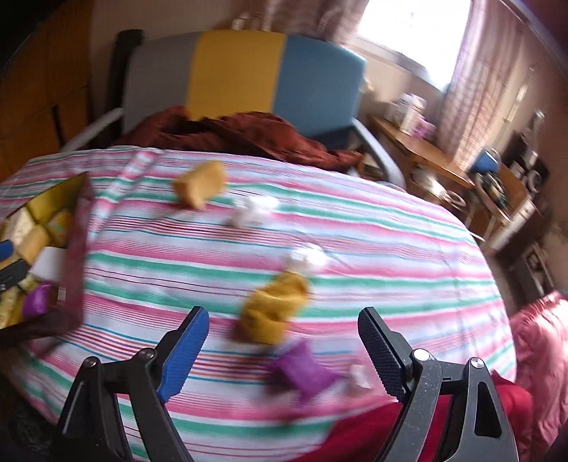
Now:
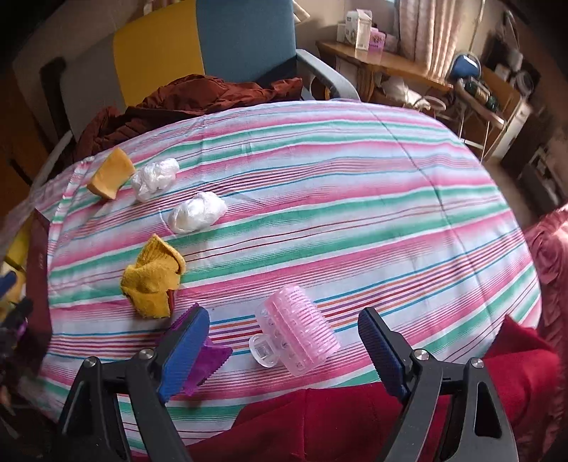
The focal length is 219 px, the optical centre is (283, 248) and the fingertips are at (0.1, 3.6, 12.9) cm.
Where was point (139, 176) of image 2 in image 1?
[244, 202]
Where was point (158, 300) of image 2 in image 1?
[278, 328]
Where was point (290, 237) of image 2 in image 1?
[369, 298]
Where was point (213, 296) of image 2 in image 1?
[313, 332]
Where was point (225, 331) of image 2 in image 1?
[325, 361]
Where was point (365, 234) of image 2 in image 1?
[413, 304]
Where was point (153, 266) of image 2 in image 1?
[294, 300]
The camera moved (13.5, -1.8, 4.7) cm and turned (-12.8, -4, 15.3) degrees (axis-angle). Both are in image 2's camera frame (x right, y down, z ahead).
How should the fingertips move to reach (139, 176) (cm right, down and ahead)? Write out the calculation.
Same point in image 1: (244, 202)
Lens distortion: too large to triangulate
Estimated depth ~ 23.6 cm
Right of the camera ~ -19.3 cm
Down from the camera ~ -9.7 cm
Offset = (right, down, depth) - fingertips = (-19.3, -9.7, 23.6) - (0.1, 3.6, 12.9) = (-19.4, -13.3, 10.7) cm
If I closed now, would that point be between the fingertips? no
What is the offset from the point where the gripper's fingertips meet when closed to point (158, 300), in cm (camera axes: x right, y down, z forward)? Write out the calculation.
Same point in image 1: (278, 328)
Lens distortion: too large to triangulate
Estimated depth ~ 16.3 cm
Right of the camera ~ -10.8 cm
Down from the camera ~ 4.4 cm
Offset = (right, down, depth) - fingertips = (-10.8, 4.4, 16.3) - (0.1, 3.6, 12.9) = (-10.9, 0.8, 3.4) cm
If I closed now, would that point be between the fingertips? no
